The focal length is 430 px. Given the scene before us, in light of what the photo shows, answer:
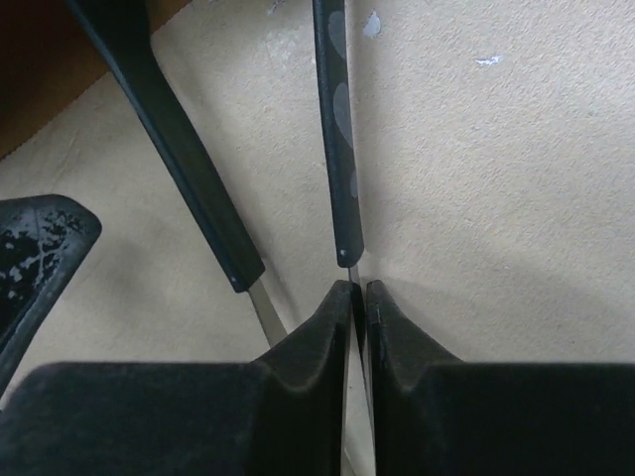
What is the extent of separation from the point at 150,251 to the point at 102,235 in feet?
0.071

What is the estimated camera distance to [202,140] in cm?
15.6

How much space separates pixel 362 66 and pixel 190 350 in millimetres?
129

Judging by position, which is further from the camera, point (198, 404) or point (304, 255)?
point (304, 255)

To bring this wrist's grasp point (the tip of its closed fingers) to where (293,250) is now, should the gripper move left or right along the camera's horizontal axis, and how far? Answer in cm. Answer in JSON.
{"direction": "left", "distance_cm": 2.3}

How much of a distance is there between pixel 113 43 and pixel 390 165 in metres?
0.096

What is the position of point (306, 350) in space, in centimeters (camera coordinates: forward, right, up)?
(8.6, -0.2, -2.3)

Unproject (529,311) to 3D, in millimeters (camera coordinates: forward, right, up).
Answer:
(137, 71, -25)

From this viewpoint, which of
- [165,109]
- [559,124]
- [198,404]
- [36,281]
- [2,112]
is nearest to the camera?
[198,404]

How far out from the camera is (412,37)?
12.8cm

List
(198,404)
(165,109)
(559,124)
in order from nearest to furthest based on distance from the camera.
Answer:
(198,404)
(559,124)
(165,109)

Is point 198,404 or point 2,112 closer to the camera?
point 198,404

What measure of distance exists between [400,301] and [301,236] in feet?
0.138

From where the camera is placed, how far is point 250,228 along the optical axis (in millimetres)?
160

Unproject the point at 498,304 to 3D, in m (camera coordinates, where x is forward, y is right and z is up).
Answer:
(0.139, 0.061, -0.023)

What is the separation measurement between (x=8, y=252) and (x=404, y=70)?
0.111 meters

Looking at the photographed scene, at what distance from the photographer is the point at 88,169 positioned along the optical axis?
6.83 inches

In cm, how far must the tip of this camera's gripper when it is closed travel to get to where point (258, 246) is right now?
4.0

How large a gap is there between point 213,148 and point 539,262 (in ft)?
0.385

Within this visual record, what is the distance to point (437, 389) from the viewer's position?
35mm

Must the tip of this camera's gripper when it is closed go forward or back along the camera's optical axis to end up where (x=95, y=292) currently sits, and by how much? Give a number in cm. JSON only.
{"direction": "forward", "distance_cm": 3.9}

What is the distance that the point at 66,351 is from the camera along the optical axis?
0.201m

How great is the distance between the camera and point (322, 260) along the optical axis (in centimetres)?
15.4

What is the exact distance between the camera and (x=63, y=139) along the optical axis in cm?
17.3

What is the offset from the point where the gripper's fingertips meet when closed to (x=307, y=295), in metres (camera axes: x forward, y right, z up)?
(0.011, -0.018, -0.003)

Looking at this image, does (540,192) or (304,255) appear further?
(304,255)

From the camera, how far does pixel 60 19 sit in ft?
0.509
